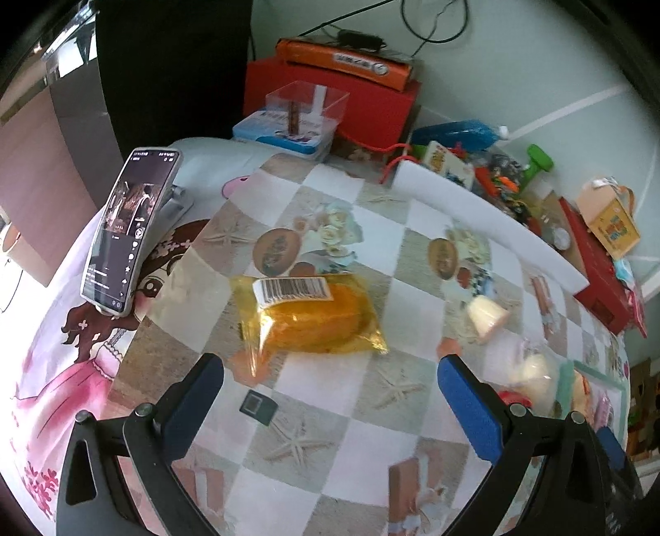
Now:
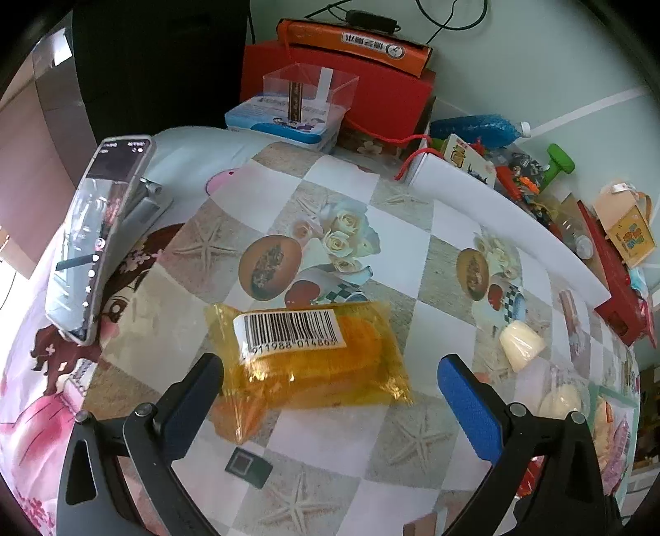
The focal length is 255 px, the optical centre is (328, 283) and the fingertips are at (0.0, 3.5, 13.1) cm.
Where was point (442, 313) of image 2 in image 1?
[415, 288]
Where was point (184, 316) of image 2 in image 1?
[211, 287]
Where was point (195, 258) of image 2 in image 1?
[219, 245]
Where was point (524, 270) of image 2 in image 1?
[493, 257]
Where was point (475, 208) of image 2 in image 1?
[450, 205]
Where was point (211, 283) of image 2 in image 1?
[231, 263]
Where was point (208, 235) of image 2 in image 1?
[229, 227]
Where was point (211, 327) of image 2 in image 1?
[233, 293]
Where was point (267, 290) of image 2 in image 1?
[275, 269]
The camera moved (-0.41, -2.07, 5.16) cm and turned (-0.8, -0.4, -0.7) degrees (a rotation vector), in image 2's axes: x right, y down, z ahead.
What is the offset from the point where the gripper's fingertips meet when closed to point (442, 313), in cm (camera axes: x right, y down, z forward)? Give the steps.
Same point in image 1: (415, 288)
Lens distortion: too large to triangulate
Depth: about 18.3 cm
Right of the camera: about 8.8 cm
Down from the camera: about 2.3 cm
Offset = (right, down, depth) - fingertips = (8.8, 2.3, 18.3) - (0.0, 3.5, 13.1) = (8.8, -1.2, 5.2) cm
Between the fingers? no
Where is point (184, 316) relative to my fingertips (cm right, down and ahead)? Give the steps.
Same point in image 1: (211, 287)
Lens distortion: too large to triangulate
Depth: about 13.9 cm
Right of the camera: about -9.0 cm
Down from the camera: about 2.0 cm
Offset = (right, down, depth) - fingertips = (-9.0, 2.0, 13.9) - (0.0, 3.5, 13.1) = (-9.0, -1.5, 0.8) cm
Between the fingers? no
